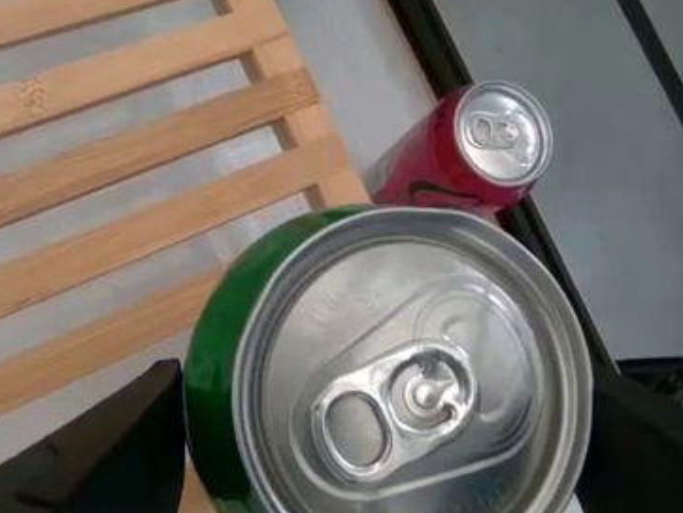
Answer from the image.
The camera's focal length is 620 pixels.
estimated depth of the green can at pixel (399, 412) = 9 centimetres.
